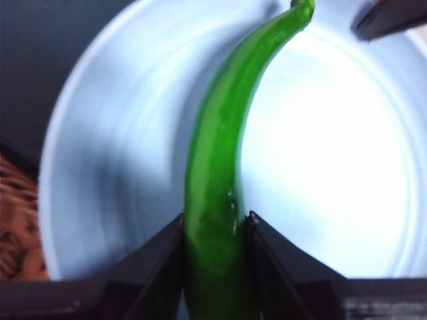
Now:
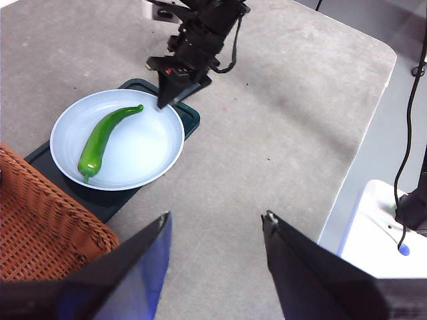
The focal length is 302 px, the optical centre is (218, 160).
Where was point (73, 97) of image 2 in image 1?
out of view
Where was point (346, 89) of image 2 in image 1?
out of view
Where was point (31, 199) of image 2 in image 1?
out of view
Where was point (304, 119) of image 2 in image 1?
out of view
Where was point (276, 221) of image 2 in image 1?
on the gripper
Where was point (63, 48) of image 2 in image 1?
out of view
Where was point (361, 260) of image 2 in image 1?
out of view
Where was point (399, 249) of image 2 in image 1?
out of view
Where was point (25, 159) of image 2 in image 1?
out of view
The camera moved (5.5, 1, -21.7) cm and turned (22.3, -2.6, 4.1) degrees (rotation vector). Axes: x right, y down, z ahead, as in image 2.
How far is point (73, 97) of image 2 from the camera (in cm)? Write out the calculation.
In image 1: out of view, so can't triangulate
Estimated depth ≈ 53.8 cm
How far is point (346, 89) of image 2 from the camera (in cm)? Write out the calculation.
In image 1: out of view, so can't triangulate
Estimated depth ≈ 65.0 cm
